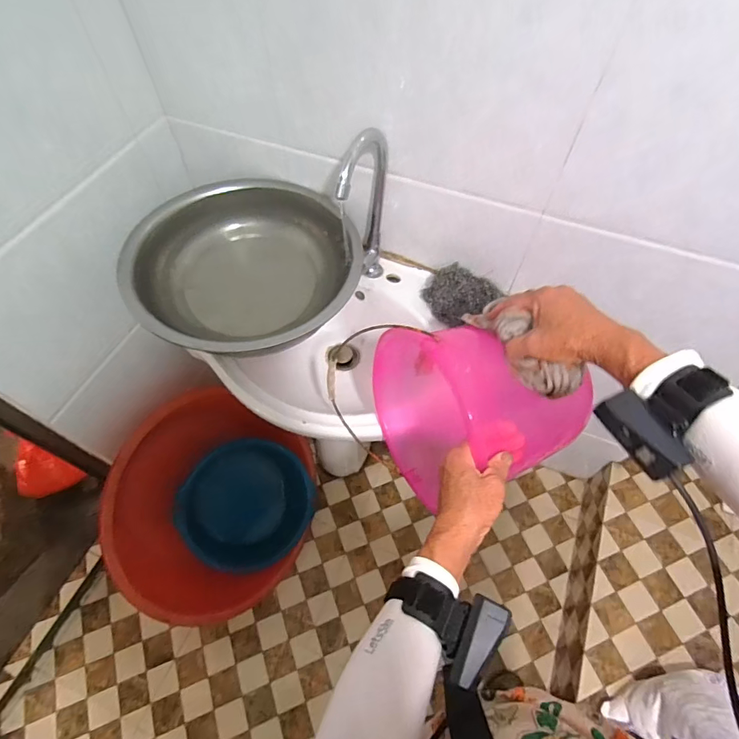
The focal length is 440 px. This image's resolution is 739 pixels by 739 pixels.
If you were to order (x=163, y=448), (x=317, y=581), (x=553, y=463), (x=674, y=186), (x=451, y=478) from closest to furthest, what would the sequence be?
1. (x=451, y=478)
2. (x=674, y=186)
3. (x=163, y=448)
4. (x=317, y=581)
5. (x=553, y=463)

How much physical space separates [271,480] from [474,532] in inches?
36.03

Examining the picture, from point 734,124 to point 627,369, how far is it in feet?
1.135

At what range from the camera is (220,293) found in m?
0.758

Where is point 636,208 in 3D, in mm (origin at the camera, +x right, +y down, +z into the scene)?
(368, -222, 602)

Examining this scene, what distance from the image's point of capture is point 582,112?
53.3 centimetres

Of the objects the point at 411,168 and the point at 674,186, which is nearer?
the point at 674,186

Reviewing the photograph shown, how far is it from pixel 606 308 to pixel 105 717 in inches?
56.65

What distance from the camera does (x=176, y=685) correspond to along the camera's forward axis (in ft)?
3.535

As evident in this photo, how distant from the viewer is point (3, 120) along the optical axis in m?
0.585

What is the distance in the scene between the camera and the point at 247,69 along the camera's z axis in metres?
0.667

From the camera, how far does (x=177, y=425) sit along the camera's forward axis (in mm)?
1087

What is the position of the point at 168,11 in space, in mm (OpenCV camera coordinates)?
(-296, -528, 642)

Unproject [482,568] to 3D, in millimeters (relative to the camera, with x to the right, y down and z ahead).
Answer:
(312, 551, 1206)

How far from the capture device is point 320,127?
0.688 metres

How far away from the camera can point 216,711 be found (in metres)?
1.061

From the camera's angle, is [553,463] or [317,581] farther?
[553,463]

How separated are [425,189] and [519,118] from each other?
0.583ft

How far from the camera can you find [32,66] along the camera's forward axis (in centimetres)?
58.8

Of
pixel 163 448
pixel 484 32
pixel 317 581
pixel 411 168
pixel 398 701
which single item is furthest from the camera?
pixel 317 581

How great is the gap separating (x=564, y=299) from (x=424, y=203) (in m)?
0.379

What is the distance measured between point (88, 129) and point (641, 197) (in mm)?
827

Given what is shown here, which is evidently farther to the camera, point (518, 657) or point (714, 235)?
point (518, 657)
